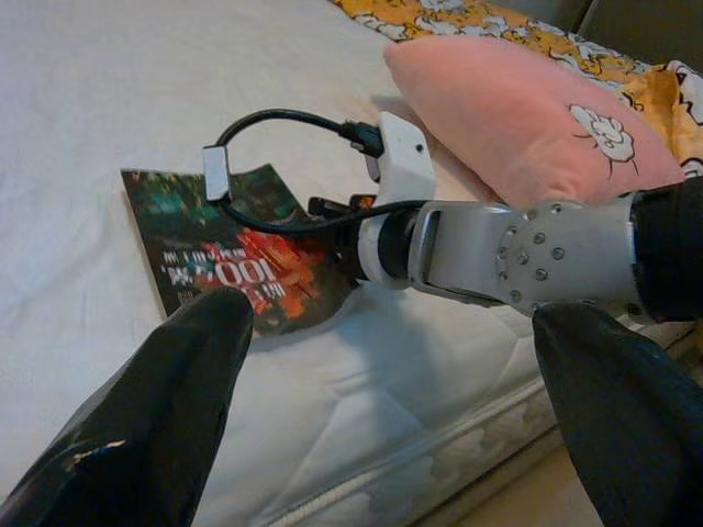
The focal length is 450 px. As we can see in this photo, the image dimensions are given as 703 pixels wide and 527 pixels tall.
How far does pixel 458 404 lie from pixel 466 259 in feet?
0.629

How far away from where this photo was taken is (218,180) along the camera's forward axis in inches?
8.91

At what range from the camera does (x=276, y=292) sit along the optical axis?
32.8 centimetres

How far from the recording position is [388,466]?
0.348 meters

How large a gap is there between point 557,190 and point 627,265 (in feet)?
0.799

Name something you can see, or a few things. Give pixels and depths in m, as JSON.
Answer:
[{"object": "yellow patterned blanket", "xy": [473, 18], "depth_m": 1.096}, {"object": "pink pillow", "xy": [527, 109], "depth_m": 0.451}]

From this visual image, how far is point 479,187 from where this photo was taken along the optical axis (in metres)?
0.515

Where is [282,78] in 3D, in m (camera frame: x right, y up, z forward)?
(-0.104, 0.269, 0.645)

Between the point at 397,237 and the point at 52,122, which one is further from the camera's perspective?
the point at 52,122

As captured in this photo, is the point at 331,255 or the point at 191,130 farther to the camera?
the point at 191,130

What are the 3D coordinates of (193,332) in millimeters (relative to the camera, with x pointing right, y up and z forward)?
(-28, -12, 77)

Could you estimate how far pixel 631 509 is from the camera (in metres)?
0.069

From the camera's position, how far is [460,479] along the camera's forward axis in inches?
18.41

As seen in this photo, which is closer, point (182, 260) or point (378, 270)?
point (378, 270)

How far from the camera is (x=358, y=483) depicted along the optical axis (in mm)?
333

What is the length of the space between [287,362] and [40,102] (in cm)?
39.6

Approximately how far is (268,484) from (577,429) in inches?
9.61

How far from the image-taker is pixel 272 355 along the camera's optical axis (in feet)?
0.989
